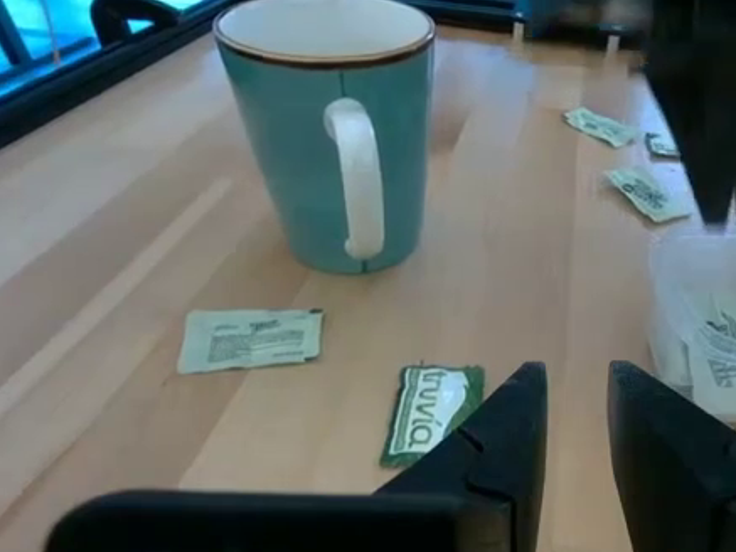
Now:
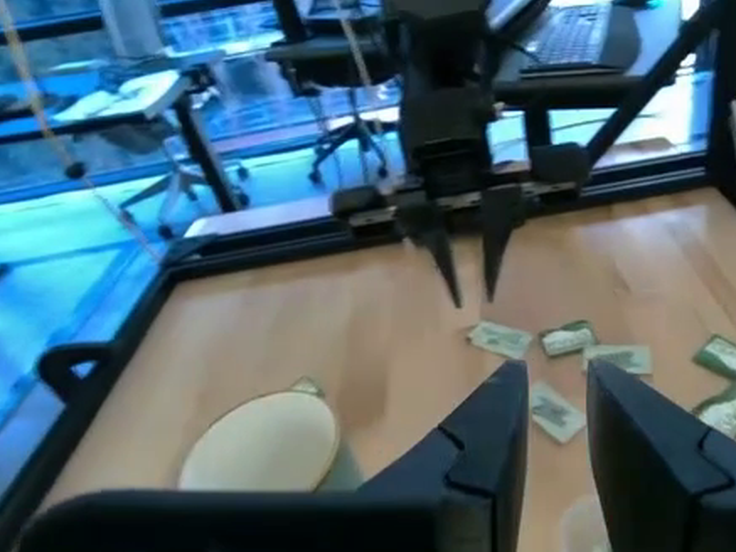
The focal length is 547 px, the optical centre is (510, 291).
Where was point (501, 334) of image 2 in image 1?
[602, 123]
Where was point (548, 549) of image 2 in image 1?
[616, 301]
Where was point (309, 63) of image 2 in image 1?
out of view
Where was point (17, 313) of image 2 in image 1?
hidden
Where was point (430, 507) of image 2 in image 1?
on the gripper
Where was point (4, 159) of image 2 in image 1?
out of view
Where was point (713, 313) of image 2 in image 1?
out of view
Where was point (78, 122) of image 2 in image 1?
out of view
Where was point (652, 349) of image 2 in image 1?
out of view
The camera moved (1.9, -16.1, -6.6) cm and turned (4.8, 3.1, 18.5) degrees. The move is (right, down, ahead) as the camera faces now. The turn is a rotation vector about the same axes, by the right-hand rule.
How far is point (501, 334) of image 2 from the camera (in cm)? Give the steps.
In image 1: (602, 123)
Lens distortion: small
Corrected for the turn = (602, 123) rotated by (-4.8, -3.1, -18.5) degrees = (521, 157)
Disparity in y = 157 - 334 = -177 px
Pixels from centre = 157 - 291 = -134 px
Depth = (focal length × move down - pixels from centre × move ahead) / disparity = (547 × (-16.1) - (-134) × (-6.6)) / (-177) = (-8806.7 - 884.4) / (-177) = -9691.1 / (-177) = 54.8 cm
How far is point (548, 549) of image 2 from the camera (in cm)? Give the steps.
In image 1: (616, 301)
Lens distortion: small
Corrected for the turn = (616, 301) rotated by (-4.8, -3.1, -18.5) degrees = (591, 317)
Disparity in y = 317 - 549 = -232 px
Pixels from centre = 317 - 291 = 26 px
Depth = (focal length × move down - pixels from centre × move ahead) / disparity = (547 × (-16.1) - 26 × (-6.6)) / (-232) = (-8806.7 - (-171.6)) / (-232) = -8635.1 / (-232) = 37.2 cm
